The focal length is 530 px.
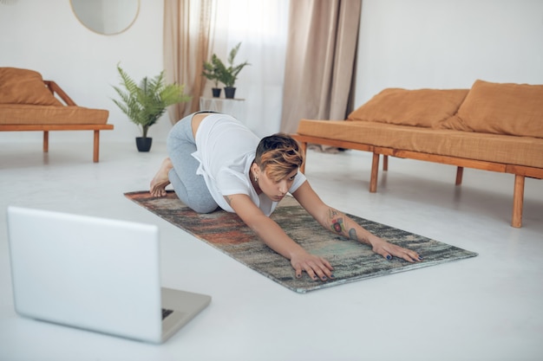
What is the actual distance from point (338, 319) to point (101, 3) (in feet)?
15.4

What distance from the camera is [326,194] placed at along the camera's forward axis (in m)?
3.16

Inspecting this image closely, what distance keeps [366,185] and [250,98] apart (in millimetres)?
2758

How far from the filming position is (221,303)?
4.75ft

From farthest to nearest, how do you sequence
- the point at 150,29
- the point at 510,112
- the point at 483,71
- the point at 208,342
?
the point at 150,29 → the point at 483,71 → the point at 510,112 → the point at 208,342

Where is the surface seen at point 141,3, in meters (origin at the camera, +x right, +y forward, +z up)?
(-1.33, 5.39, 1.83)

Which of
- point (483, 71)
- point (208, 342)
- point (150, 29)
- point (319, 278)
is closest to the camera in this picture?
point (208, 342)

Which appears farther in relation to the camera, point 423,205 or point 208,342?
point 423,205

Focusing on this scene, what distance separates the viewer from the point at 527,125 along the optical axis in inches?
120

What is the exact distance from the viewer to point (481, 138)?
105 inches

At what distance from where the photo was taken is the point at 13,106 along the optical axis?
345cm

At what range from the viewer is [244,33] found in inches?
229

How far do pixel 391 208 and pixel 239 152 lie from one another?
1178 mm

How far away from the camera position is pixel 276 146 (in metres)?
1.78

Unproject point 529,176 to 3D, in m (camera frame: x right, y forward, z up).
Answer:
(1.21, 2.46, 0.02)

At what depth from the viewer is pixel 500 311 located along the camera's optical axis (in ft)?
4.85

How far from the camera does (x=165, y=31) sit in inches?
217

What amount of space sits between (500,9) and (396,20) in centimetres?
116

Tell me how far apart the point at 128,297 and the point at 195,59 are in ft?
15.5

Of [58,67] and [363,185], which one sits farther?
[58,67]

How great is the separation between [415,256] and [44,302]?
1.23m

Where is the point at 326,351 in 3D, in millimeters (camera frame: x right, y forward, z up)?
(126, 1197, -389)

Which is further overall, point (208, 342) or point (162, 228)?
point (162, 228)
